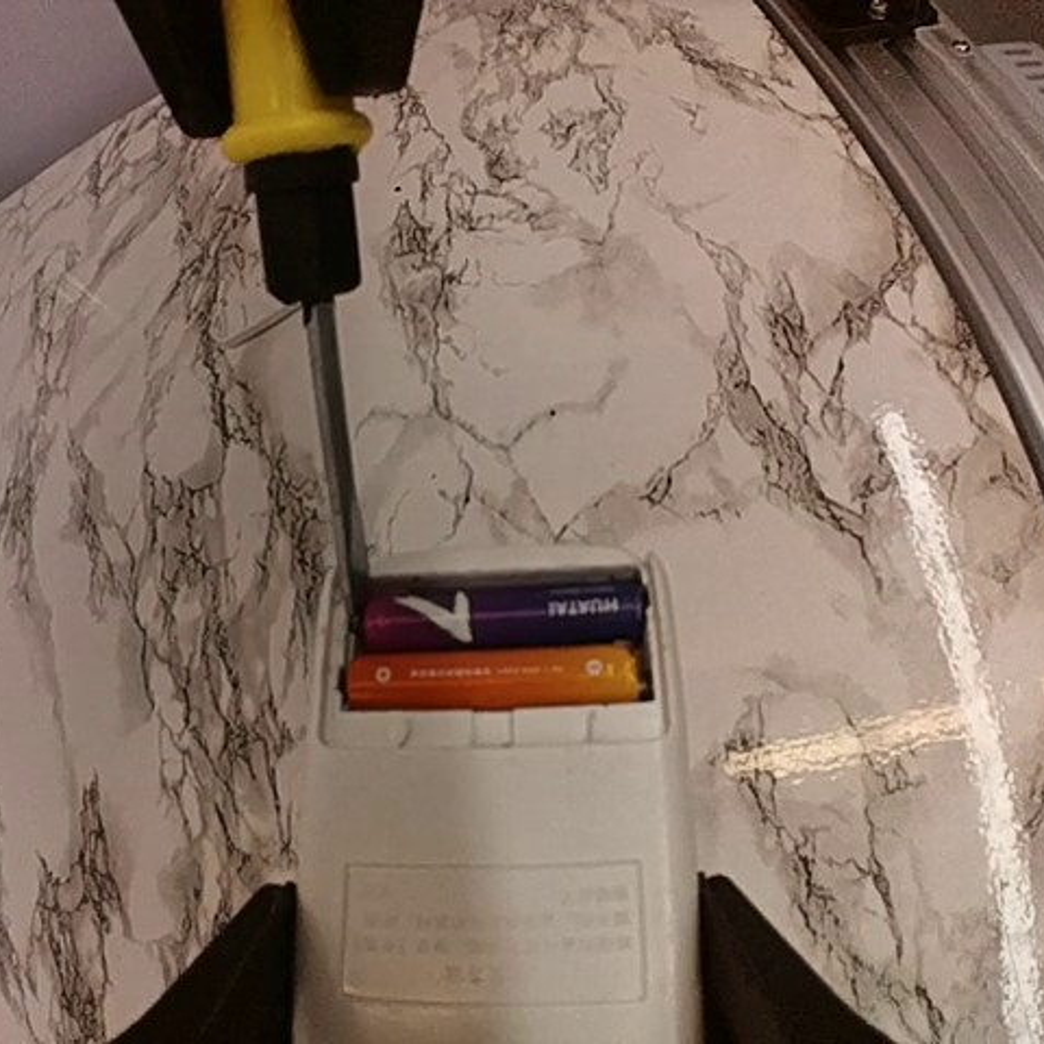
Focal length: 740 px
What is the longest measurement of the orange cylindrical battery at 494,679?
Around 4.1 centimetres long.
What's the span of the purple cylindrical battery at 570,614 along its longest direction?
4.2 centimetres end to end.
